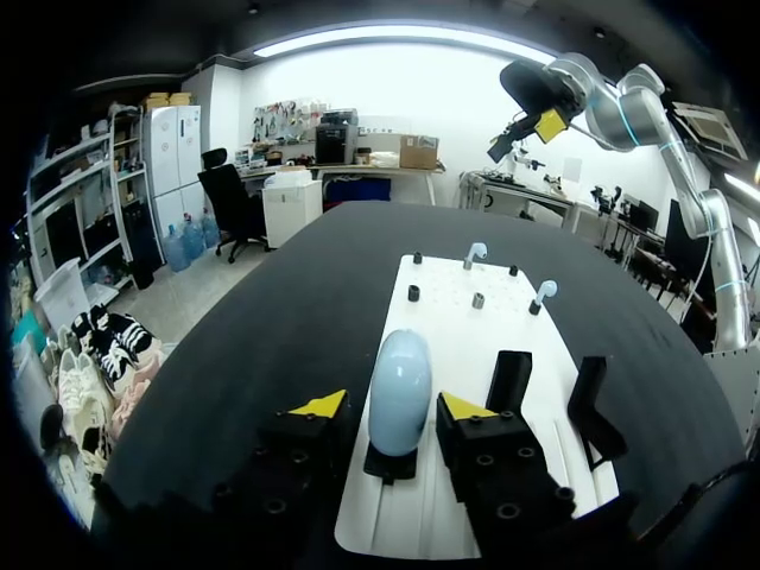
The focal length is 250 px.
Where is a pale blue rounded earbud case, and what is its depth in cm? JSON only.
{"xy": [399, 392], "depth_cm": 8.4}
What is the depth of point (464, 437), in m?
0.072
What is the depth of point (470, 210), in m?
0.615
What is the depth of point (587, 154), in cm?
214.7
